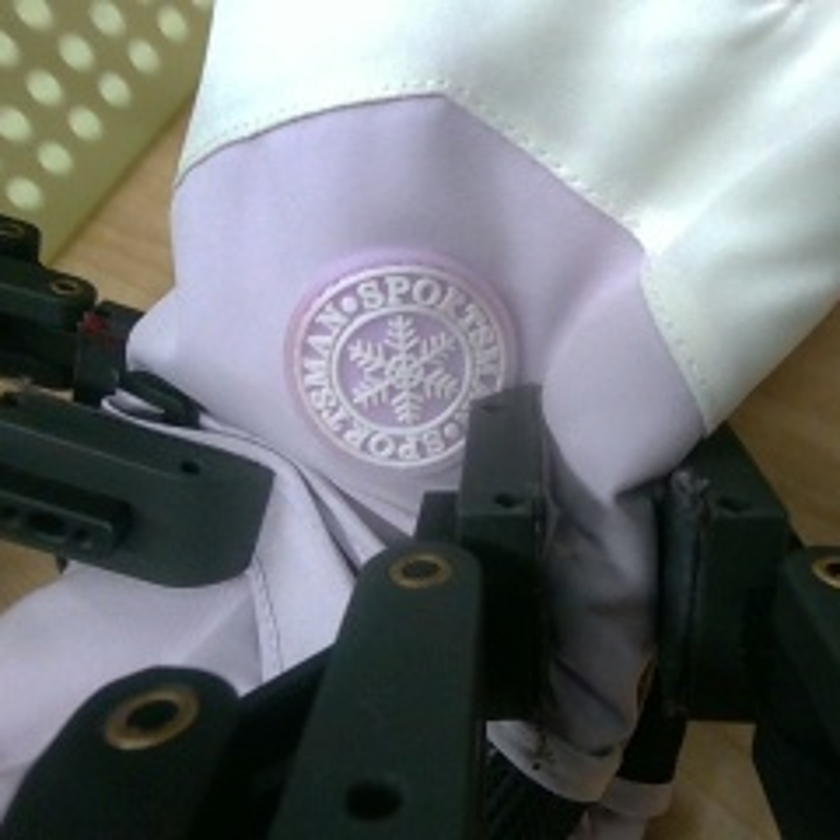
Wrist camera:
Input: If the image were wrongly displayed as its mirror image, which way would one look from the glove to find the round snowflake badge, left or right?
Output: right
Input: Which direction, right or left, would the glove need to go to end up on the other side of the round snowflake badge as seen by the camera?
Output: left
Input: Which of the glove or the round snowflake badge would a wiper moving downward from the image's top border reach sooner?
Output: the glove
